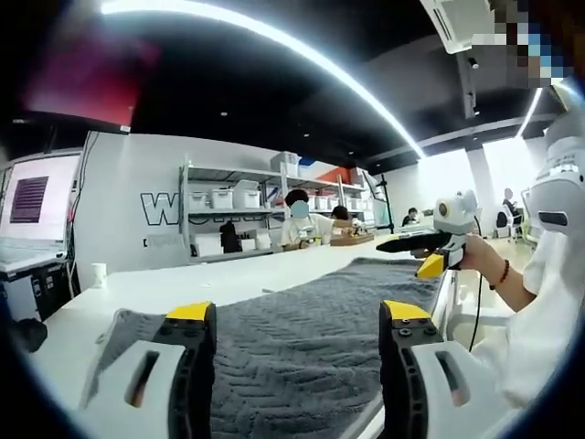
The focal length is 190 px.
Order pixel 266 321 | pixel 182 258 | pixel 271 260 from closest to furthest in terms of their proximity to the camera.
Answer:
pixel 266 321, pixel 271 260, pixel 182 258

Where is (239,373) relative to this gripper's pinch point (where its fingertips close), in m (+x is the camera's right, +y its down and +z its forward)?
(-0.053, 0.103, 0.015)

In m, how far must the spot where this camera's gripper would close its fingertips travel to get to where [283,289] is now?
0.355

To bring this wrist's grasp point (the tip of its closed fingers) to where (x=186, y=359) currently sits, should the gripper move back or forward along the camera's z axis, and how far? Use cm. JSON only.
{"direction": "back", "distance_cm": 7.5}

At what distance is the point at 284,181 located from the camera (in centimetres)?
289.3

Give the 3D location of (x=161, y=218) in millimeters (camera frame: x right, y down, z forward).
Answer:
(-1902, 0, 2272)

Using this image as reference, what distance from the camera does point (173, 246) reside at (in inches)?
69.98

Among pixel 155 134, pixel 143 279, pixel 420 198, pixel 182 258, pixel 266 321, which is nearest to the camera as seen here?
pixel 266 321

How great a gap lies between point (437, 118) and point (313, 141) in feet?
9.691

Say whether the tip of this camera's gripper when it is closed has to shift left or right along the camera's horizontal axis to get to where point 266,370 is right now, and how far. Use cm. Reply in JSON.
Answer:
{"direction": "left", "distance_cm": 2.6}

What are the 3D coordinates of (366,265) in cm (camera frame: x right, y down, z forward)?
(23.2, 15.3, 58.2)

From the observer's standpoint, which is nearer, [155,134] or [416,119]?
[155,134]

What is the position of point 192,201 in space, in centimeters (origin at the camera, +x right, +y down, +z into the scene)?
(-129.5, -20.7, 219.0)

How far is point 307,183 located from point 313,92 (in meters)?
1.649

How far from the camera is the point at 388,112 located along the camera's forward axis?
2467mm

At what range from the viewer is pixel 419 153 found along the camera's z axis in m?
4.220

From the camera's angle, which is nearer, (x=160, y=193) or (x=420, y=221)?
(x=160, y=193)

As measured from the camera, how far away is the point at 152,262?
1581 millimetres

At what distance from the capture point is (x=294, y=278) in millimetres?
562

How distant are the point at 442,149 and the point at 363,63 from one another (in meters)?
4.155

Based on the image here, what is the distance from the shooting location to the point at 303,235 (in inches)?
68.29

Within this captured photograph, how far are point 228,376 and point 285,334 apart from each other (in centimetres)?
10.7

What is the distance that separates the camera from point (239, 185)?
2491 mm

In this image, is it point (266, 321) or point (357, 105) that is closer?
point (266, 321)

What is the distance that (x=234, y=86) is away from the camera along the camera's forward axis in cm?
203.8

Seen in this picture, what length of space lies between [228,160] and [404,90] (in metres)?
3.304

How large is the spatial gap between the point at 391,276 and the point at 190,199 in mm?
2370
